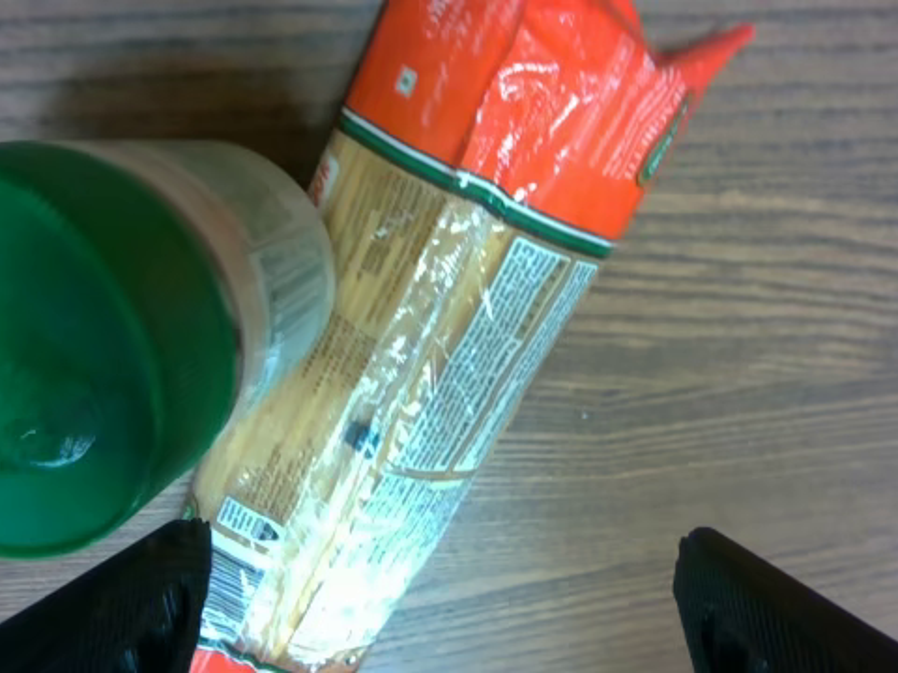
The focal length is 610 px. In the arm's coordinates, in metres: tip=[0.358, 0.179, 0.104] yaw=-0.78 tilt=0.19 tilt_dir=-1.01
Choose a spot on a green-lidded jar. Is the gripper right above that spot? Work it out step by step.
Green-lidded jar: at (94, 277)
Spot straight below the gripper: (393, 340)
Offset right in the image ≈ -0.045 m
Offset up in the image ≈ 0.043 m
Image right, in the arm's axes = (cos(yaw), sin(yaw)) = (cos(-0.78), sin(-0.78)) = (0.711, -0.703)
Image up, in the arm's axes = (-sin(yaw), cos(yaw)) = (0.703, 0.711)
Move = offset right · image right + offset up · image up = -0.045 · (0.711, -0.703) + 0.043 · (0.703, 0.711) = (-0.002, 0.062) m
Goal = tip + move = (0.358, 0.179) + (-0.002, 0.062) = (0.356, 0.241) m
Length of the move = √((-0.002)² + 0.062²) = 0.062 m
Lined up (within 0.02 m)? 0.062 ≥ 0.02, so no
